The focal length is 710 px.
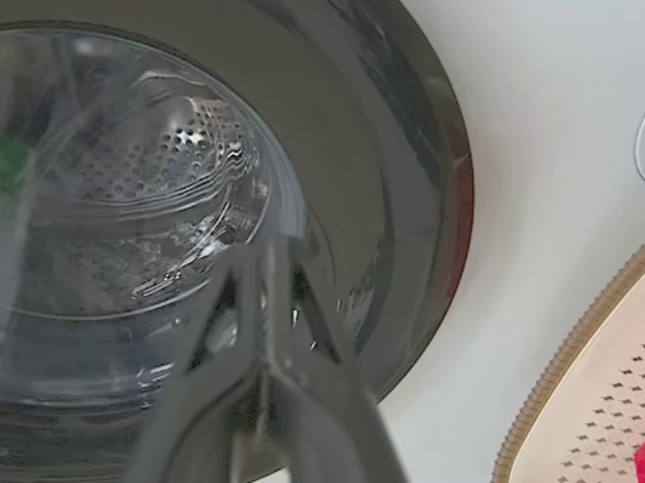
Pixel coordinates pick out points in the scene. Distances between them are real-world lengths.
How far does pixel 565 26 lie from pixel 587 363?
0.21 meters

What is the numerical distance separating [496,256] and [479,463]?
0.20 metres

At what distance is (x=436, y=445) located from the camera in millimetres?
590

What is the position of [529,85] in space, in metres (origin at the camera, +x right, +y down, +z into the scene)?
(0.123, -0.095, 0.429)

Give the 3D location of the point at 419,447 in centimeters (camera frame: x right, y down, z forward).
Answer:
(7.6, 16.5, 58.7)

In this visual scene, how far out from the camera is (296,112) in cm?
38.3

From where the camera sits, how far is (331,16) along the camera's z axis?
1.125 ft

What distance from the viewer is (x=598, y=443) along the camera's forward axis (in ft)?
1.65

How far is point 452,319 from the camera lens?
0.53 meters

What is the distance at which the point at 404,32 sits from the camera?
1.160 ft

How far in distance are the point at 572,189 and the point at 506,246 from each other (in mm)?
58

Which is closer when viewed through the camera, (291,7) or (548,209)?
(291,7)

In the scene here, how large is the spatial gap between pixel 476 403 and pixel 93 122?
0.37 meters

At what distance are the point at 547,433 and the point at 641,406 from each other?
62 millimetres

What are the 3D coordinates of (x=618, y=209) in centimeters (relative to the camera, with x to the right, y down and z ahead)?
(20.5, -2.4, 51.1)

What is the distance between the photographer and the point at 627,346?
45.7 centimetres

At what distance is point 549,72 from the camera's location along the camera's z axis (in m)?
0.43

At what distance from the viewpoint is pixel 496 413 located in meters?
0.59

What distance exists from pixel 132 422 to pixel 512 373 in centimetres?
29.5
